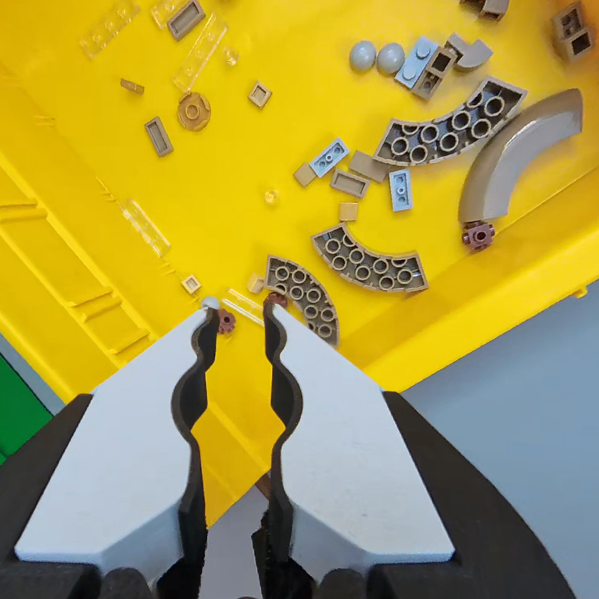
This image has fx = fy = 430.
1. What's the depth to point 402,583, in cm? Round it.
6cm.
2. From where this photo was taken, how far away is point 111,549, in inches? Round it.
2in.
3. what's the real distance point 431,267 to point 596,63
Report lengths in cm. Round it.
9cm.
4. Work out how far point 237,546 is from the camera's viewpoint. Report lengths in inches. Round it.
10in.
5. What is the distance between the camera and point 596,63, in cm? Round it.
18cm.
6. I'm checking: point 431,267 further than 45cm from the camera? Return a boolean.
False
